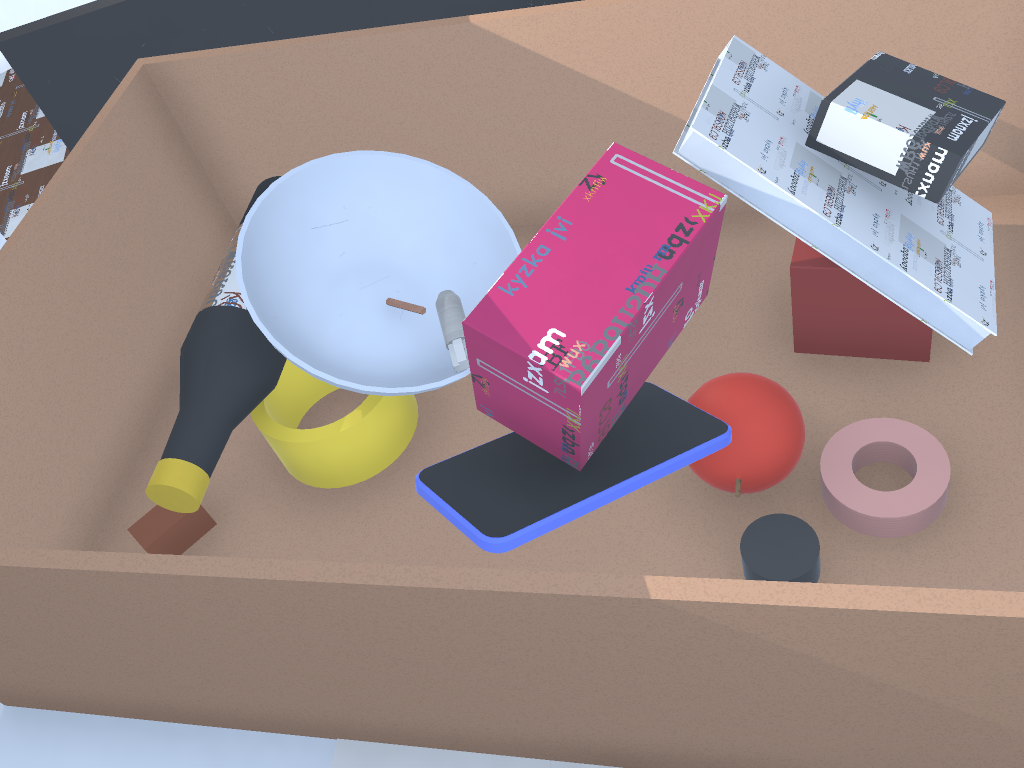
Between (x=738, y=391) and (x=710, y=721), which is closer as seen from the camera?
(x=710, y=721)

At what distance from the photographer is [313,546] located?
605 mm

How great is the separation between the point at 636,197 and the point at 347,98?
0.313 metres

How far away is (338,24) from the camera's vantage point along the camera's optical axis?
909 mm

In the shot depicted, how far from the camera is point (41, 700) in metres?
0.567

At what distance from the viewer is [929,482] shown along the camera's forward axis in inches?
20.18

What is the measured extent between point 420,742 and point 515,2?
67.7cm

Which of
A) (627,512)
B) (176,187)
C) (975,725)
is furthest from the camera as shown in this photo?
(176,187)

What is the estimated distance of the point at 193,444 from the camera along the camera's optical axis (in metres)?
0.560

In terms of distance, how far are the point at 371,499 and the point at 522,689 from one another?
220 millimetres

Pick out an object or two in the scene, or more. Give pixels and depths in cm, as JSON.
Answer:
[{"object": "cylinder", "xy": [780, 550], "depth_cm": 50.6}, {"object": "bowl", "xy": [365, 257], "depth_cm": 61.9}]

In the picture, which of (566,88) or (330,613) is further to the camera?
(566,88)

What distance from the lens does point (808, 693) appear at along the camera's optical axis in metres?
0.378

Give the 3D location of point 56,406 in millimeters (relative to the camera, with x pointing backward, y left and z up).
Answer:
(-618, 279, -14)

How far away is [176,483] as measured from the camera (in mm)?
545

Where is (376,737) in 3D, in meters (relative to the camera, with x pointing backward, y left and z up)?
(-0.509, 0.068, -0.178)

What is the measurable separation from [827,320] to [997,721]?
26.8 cm

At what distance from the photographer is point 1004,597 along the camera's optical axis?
314 millimetres
